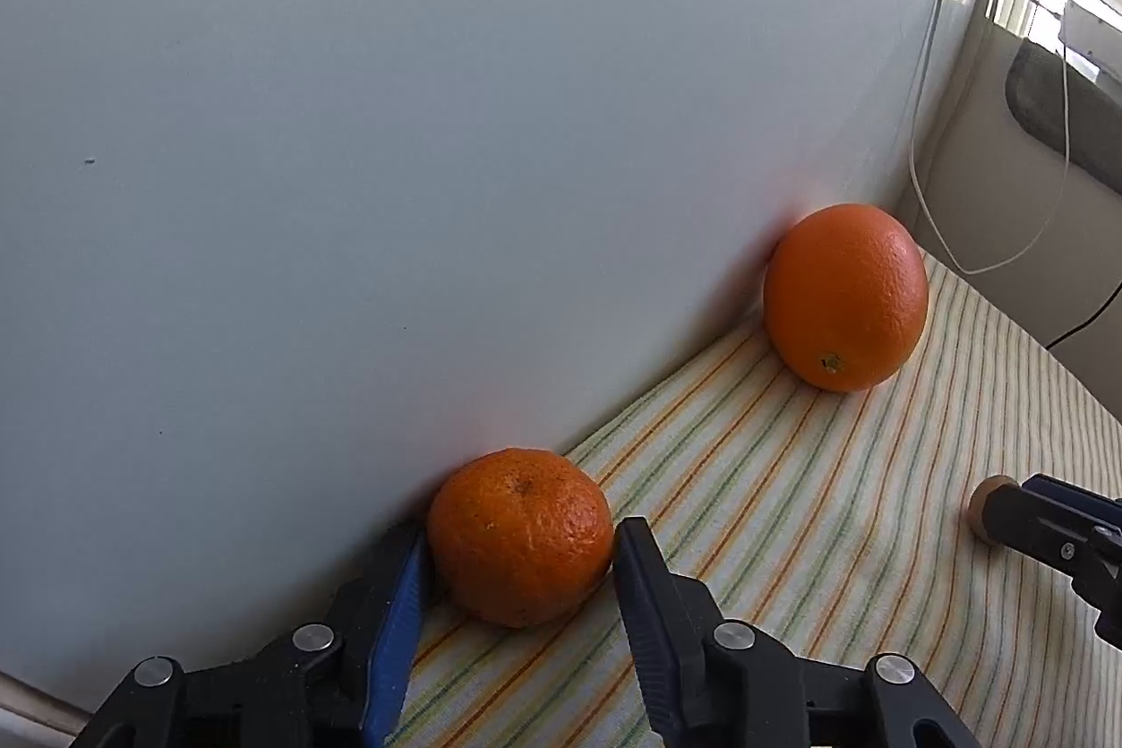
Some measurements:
> Not the length, the width: how wide is the small mandarin at pixel (522, 550)?
~36 millimeters
> Estimate depth: the small mandarin at pixel (522, 550).
~97 millimeters
> Tell me the distance from the camera to the striped cloth at pixel (803, 601).
~117 millimeters
